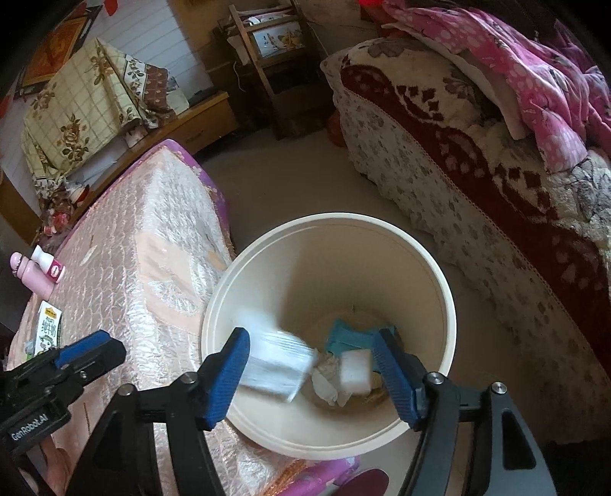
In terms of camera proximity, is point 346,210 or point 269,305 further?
point 346,210

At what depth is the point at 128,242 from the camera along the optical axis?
247 millimetres

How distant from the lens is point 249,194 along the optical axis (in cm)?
101.3

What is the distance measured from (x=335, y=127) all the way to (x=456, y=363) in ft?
3.54

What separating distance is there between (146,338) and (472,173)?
0.47m

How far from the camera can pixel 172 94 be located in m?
0.98

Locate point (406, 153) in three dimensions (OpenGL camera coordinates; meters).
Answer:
(0.222, 0.263, -0.457)

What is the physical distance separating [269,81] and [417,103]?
1.02 metres

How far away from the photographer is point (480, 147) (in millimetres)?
258

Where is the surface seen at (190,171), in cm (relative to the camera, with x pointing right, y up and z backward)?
(-33.2, 27.1, -55.4)

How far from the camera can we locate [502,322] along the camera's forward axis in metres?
0.42

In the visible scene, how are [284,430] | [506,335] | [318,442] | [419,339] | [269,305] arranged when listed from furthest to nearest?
[506,335]
[269,305]
[419,339]
[284,430]
[318,442]

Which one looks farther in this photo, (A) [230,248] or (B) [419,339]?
(A) [230,248]

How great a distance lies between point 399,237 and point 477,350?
0.43 m

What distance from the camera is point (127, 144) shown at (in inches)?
43.06

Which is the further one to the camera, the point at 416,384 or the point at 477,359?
the point at 477,359

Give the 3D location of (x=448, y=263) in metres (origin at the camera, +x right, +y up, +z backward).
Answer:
(0.384, 0.013, -0.565)

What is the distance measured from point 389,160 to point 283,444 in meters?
0.64

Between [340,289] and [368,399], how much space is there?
0.18 m

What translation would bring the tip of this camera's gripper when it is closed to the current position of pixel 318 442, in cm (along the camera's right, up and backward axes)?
(0.7, -12.2, -4.1)

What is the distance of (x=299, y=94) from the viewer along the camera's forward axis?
3.303 feet

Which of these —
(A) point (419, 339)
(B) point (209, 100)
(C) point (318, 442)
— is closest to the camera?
(C) point (318, 442)

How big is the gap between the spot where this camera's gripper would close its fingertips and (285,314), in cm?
26.9

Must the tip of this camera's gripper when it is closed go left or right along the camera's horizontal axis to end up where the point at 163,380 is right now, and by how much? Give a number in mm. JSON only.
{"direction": "left", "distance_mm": 122}

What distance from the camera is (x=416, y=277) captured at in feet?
0.78

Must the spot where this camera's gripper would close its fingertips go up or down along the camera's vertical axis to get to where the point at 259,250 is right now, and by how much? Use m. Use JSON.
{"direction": "up", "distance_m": 0.059}

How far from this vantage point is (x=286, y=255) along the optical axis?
314 mm
